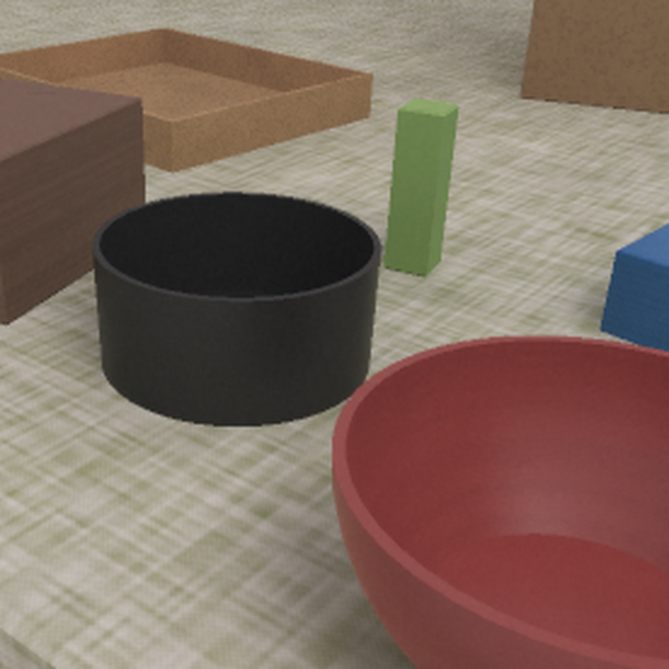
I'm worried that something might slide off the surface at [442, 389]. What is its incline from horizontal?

79°

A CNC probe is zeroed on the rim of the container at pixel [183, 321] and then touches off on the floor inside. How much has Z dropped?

1.1 inches

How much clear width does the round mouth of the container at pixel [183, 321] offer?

2.6 inches

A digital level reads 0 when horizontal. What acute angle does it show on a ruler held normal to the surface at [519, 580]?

90°

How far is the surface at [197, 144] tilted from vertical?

0°

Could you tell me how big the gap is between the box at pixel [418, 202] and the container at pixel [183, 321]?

1.5 inches

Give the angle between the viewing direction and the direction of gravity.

63°

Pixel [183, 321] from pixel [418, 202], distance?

4.2 inches

